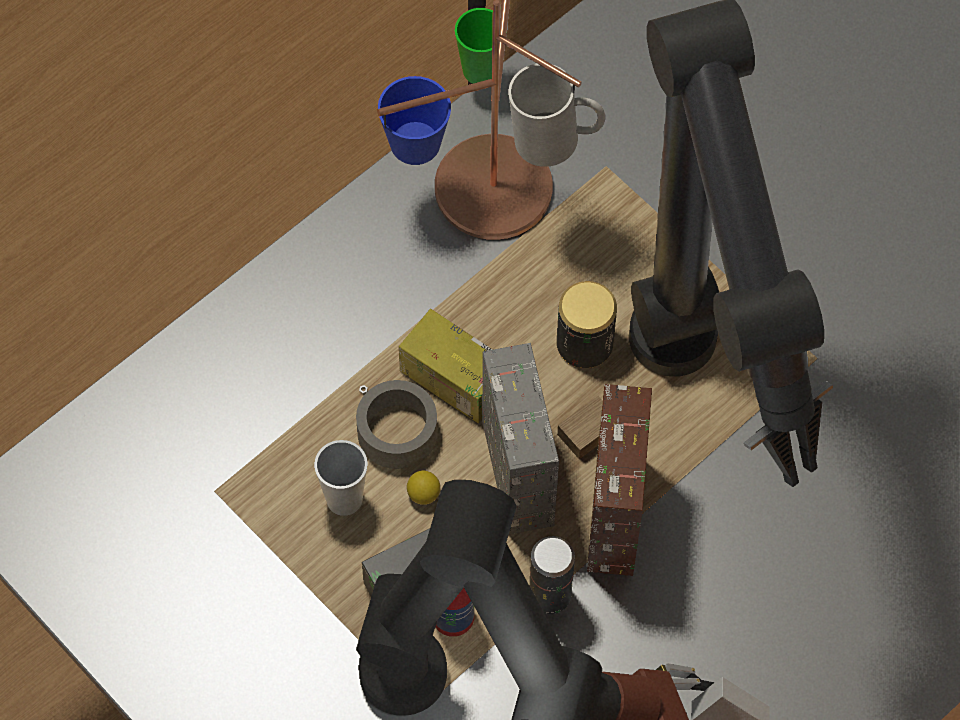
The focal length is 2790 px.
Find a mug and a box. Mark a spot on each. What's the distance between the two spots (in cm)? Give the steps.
Mug: at (547, 116), depth ~ 336.7 cm
Box: at (445, 362), depth ~ 353.8 cm
Offset in the image plane ~ 32.2 cm
Depth offset = 353.8 - 336.7 = 17.1 cm
Distance = sqrt(offset in the image plane**2 + depth offset**2) = sqrt(32.2**2 + 17.1**2) = 36.5 cm
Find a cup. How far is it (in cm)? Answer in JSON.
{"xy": [342, 475], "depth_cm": 352.2}
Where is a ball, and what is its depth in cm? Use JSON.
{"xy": [423, 487], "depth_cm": 349.8}
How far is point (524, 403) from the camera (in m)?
3.37
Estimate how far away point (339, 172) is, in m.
4.61
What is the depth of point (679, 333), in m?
3.52
